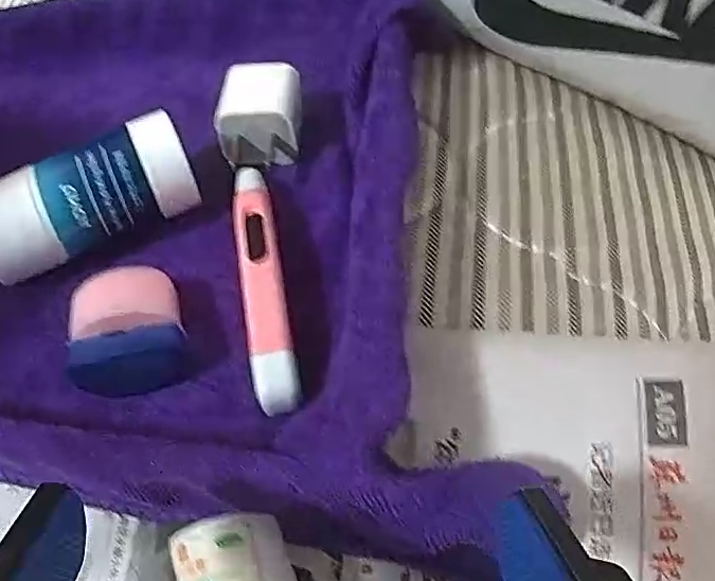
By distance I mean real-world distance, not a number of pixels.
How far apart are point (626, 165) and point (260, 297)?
15.4 centimetres

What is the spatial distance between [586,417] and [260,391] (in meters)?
0.092

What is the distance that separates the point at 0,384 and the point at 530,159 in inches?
8.14

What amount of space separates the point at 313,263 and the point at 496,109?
107mm

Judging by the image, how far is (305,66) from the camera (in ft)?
0.849

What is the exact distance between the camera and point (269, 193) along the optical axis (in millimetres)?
229

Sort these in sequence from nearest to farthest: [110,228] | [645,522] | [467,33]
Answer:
1. [645,522]
2. [110,228]
3. [467,33]

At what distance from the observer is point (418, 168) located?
0.795 feet

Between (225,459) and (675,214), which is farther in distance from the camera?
(675,214)

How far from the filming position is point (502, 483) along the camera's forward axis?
0.144 meters

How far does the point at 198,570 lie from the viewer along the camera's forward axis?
5.44 inches

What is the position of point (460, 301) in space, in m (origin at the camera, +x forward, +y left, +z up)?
(0.207, -0.033, -0.003)

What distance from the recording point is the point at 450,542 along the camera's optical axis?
0.143 metres

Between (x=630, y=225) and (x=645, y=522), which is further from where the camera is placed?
(x=630, y=225)

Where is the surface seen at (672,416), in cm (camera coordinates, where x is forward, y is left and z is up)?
(17.1, -9.2, -3.5)

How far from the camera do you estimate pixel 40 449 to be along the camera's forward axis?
0.146 metres

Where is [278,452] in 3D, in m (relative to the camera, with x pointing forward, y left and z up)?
(0.145, 0.018, -0.037)

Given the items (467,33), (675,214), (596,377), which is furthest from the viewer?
(467,33)

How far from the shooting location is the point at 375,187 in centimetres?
19.1

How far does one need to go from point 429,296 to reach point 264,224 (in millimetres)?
57

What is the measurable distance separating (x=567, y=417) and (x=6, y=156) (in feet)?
0.804

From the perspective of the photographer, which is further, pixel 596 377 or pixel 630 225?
pixel 630 225

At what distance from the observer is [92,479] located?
0.148m
